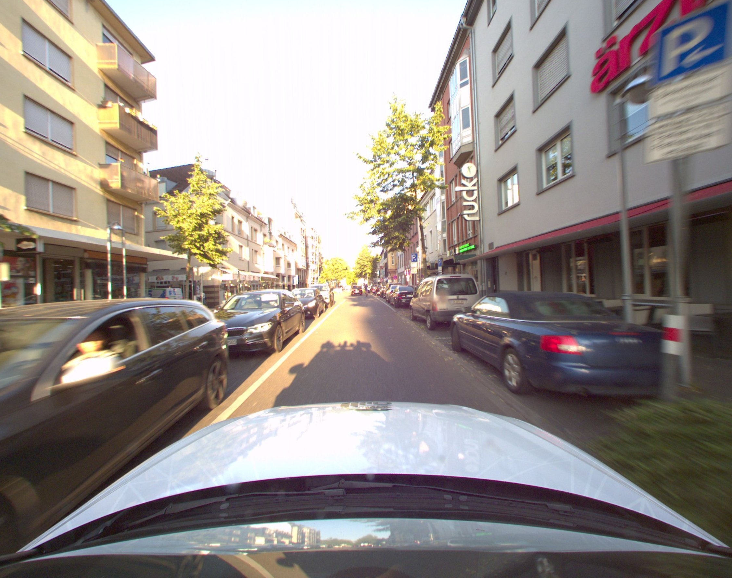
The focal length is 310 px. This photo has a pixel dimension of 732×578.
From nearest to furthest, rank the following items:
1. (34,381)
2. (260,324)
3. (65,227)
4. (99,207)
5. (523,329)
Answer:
(34,381) → (523,329) → (260,324) → (65,227) → (99,207)

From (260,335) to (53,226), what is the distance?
44.5 ft

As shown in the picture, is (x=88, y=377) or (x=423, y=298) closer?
(x=88, y=377)

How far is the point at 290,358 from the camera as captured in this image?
22.0 feet

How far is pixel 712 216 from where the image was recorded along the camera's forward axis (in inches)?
230

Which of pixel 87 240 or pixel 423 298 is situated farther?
pixel 87 240

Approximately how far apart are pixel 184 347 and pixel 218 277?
91.8ft

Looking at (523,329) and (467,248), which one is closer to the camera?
(523,329)

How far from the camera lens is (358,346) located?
7.72m

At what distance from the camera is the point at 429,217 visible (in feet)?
97.9

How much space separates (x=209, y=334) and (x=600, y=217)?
9831 millimetres

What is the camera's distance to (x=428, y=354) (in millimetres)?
6962

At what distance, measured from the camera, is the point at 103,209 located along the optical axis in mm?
16046

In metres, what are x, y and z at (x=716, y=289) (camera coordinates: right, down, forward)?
(6.58, 0.02, 6.00)

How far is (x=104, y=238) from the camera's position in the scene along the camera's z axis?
16.0m

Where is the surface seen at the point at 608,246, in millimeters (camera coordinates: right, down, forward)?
(6488, -1125, 8498)

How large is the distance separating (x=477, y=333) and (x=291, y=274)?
5451 centimetres

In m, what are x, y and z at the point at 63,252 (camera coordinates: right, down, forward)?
(-13.05, -1.56, 13.41)

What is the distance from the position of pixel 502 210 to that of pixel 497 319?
1163cm

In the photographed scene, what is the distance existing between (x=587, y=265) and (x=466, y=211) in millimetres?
10631

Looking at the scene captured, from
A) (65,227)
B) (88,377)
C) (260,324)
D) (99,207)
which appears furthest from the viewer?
(99,207)

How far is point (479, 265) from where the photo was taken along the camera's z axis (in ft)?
57.0

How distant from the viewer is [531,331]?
160 inches
